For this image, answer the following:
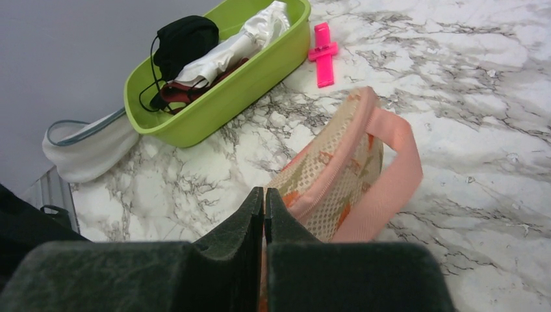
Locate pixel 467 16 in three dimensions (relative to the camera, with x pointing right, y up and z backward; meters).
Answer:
(0.275, 0.205, -0.403)

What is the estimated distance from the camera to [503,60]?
0.338 metres

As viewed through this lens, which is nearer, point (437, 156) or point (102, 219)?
point (437, 156)

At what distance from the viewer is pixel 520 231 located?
23.7cm

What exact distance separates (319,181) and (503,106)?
278mm

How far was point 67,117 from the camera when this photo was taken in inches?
24.89

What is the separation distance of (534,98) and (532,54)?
7.0cm

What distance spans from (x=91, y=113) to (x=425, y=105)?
0.695m

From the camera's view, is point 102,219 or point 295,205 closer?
point 295,205

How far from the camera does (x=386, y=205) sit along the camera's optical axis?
0.168 m

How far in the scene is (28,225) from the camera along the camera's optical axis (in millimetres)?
95

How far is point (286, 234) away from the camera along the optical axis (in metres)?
0.084

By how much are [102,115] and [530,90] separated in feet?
2.585

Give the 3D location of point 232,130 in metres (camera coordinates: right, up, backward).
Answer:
(-0.075, 0.045, -0.470)

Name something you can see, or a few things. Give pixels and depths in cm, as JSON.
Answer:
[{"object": "marble worktop", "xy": [486, 97], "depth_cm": 31.9}, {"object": "green plastic tub", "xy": [217, 108], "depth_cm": 44.4}, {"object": "table", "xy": [493, 78], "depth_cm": 32.9}, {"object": "bin", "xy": [260, 78], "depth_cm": 45.0}]

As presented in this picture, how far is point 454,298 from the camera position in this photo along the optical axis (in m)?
0.230

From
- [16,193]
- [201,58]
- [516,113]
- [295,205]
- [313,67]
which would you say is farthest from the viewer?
[16,193]

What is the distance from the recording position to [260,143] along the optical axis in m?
0.424
